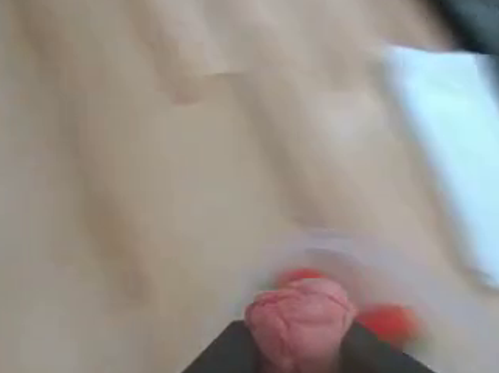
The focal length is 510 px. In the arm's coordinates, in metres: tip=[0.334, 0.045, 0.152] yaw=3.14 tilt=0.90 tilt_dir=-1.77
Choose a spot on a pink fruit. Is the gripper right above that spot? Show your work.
Pink fruit: pixel (299, 338)
Going straight down, the gripper lands at: (298, 334)
Offset right in the image: about -0.003 m
Offset up in the image: about -0.005 m
Image right, in the arm's axes = (cos(yaw), sin(yaw)) = (cos(3.14), sin(3.14)) = (-1.000, 0.002)
Image up, in the arm's axes = (-sin(yaw), cos(yaw)) = (-0.002, -1.000)
Move = offset right * image right + offset up * image up = -0.003 * (-1.000, 0.002) + (-0.005) * (-0.002, -1.000) = (0.003, 0.005) m
Goal = tip + move = (0.334, 0.045) + (0.003, 0.005) = (0.337, 0.050) m
Distance to move = sqrt(0.003^2 + 0.005^2) = 0.006 m
Lined up (within 0.02 m)? 0.006 < 0.02, so yes
